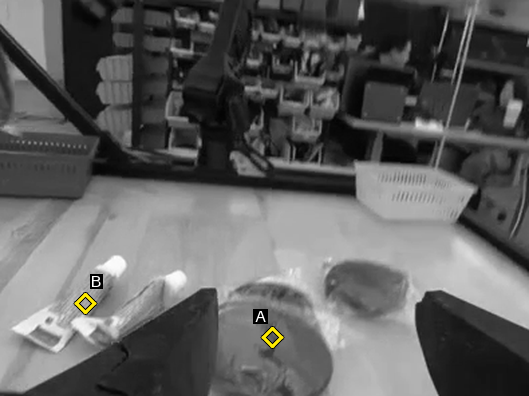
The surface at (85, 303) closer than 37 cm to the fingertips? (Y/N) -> Y
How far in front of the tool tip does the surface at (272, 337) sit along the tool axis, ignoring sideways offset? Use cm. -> 16.6 cm
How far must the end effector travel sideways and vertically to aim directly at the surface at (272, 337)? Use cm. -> 1.3 cm left, then 12.2 cm down
